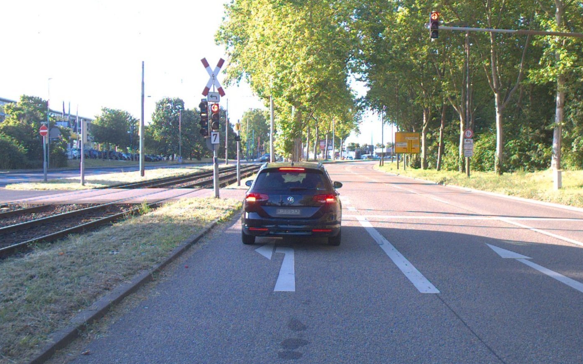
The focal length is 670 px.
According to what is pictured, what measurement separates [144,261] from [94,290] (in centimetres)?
191

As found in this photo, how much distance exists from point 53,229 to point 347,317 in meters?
11.0

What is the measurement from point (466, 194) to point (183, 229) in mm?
20353

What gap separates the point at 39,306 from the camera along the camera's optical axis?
20.8 ft

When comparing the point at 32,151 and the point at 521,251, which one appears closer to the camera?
the point at 521,251

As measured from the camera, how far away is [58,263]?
900 centimetres

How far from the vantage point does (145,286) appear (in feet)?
26.2

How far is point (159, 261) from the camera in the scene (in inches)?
367

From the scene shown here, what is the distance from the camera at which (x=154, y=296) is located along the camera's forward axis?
301 inches

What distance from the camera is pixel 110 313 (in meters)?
6.50

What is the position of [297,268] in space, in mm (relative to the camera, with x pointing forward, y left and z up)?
(9496, -89, -1169)

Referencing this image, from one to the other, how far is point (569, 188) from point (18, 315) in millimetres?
25611

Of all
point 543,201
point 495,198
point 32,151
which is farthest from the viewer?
point 32,151

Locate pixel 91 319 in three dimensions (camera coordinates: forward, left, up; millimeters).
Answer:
(6042, 1781, -1174)

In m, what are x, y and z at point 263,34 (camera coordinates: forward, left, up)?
(53.06, 2.27, 11.22)

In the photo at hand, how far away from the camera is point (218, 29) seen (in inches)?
2661

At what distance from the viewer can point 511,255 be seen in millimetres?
11061

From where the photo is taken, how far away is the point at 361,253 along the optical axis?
11.2m

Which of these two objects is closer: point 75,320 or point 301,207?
point 75,320

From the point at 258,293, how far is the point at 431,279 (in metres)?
2.42

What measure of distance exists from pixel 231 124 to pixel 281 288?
2681cm

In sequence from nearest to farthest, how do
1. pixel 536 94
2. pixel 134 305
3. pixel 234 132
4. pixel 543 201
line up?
pixel 134 305, pixel 543 201, pixel 234 132, pixel 536 94
